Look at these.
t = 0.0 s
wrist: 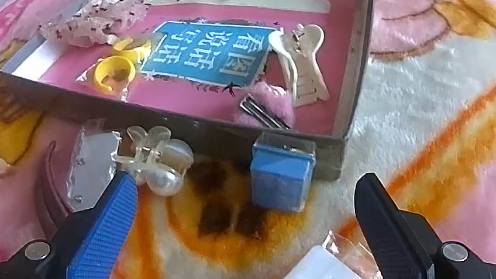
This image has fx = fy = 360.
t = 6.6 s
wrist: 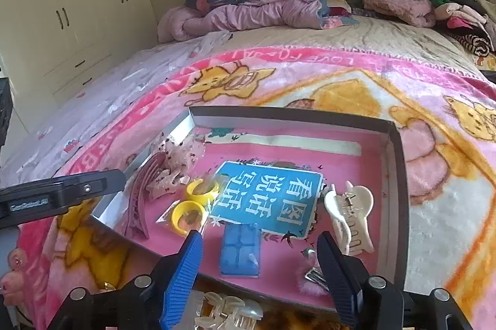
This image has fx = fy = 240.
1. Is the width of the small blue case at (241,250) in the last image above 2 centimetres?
yep
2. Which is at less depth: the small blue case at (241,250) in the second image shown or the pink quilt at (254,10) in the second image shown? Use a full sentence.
Between the pink quilt at (254,10) in the second image shown and the small blue case at (241,250) in the second image shown, the nearer to the camera turns out to be the small blue case.
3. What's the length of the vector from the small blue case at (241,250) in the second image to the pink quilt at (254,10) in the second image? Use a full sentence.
As the crow flies, the small blue case at (241,250) in the second image to the pink quilt at (254,10) in the second image is 131.1 centimetres.
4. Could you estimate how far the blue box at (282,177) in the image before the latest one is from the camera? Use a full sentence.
Relative to the camera, the blue box at (282,177) in the image before the latest one sits at a depth of 17.5 centimetres.
